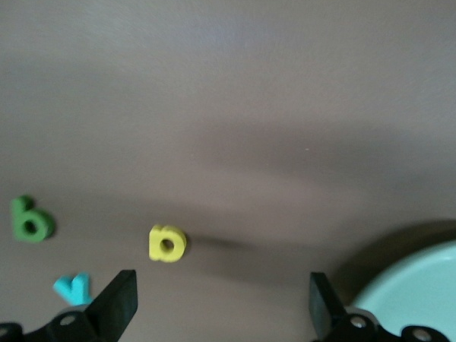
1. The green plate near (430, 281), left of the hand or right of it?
right
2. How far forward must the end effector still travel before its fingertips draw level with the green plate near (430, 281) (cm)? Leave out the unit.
3.7
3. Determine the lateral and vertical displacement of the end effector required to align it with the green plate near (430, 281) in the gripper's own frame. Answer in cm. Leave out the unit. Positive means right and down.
(14.1, 2.1)
